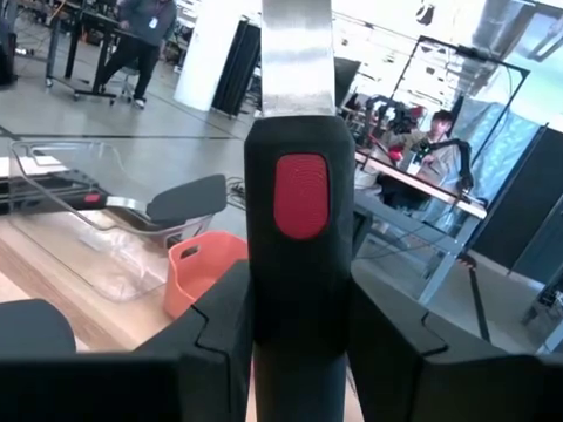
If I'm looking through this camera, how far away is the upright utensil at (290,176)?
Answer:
0.09 m.
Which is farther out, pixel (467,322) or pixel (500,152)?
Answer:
Pixel (500,152).
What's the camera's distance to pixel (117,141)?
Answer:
3.65 m.
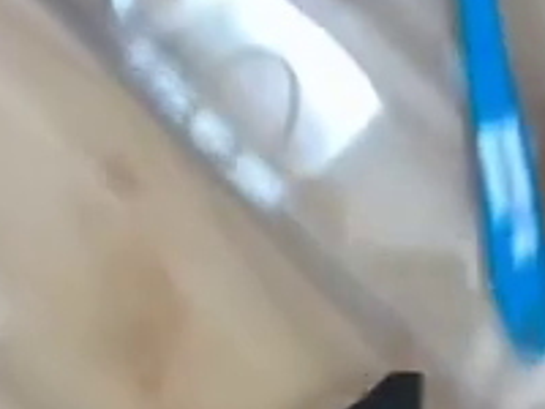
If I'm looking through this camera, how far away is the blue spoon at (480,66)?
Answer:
0.25 m.
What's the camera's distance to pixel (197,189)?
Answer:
0.27 m.
